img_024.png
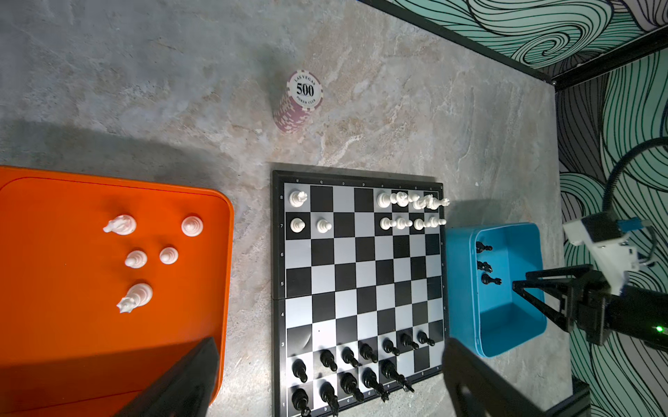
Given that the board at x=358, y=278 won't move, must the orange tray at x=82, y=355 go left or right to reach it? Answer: right
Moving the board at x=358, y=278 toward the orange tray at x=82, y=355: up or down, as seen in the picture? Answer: down
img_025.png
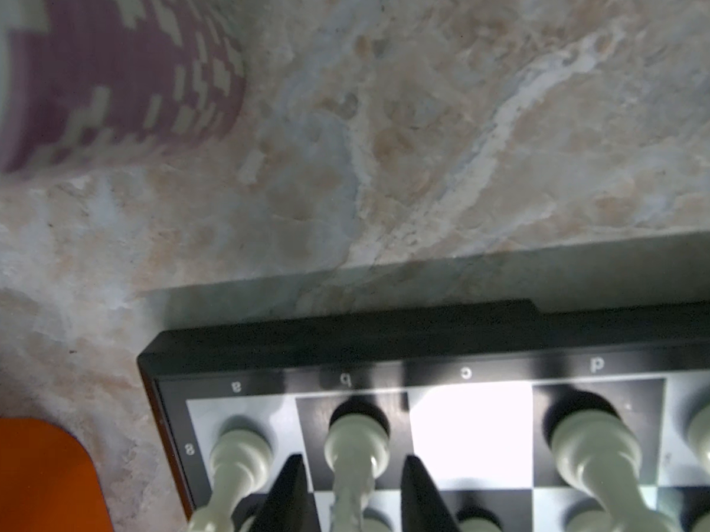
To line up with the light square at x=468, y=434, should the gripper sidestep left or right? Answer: right
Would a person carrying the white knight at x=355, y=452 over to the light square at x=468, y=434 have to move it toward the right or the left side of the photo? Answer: right
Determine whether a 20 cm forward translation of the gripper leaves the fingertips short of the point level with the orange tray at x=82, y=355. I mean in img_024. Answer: no
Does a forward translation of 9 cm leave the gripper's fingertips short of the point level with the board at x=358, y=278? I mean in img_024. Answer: yes
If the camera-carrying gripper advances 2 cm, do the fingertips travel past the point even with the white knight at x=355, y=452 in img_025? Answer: yes
